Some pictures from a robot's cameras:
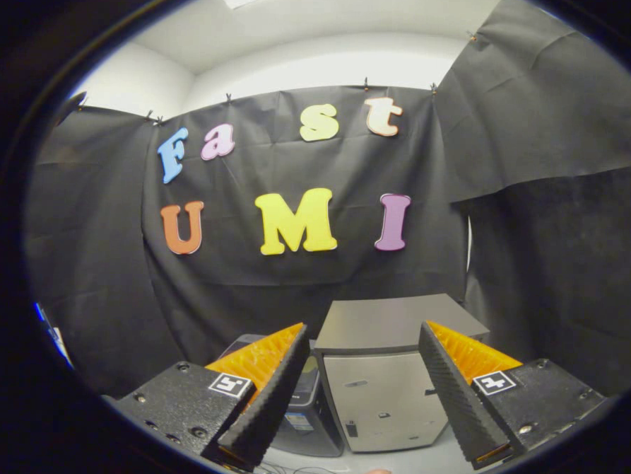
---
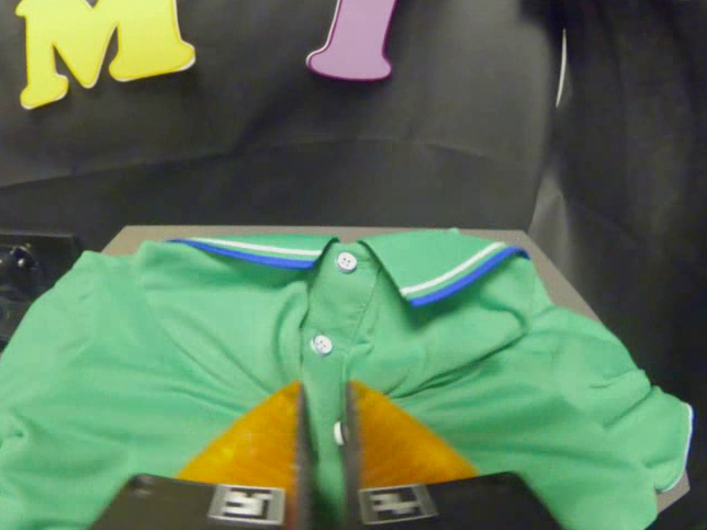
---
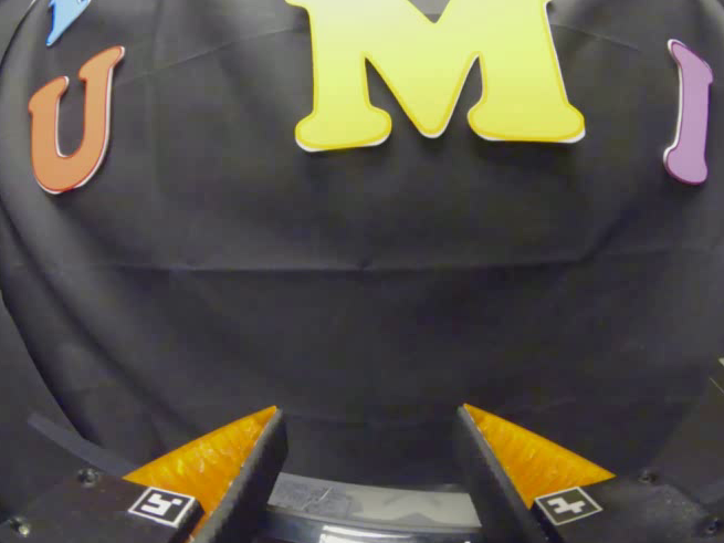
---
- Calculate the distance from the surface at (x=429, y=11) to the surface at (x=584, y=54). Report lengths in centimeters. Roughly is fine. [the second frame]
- 26 cm
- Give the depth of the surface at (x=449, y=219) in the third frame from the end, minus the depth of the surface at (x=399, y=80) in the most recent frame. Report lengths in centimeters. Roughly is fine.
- 53 cm
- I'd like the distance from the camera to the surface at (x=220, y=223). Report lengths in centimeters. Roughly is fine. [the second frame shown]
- 63 cm
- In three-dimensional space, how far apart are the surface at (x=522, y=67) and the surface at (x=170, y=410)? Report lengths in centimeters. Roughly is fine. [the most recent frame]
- 88 cm
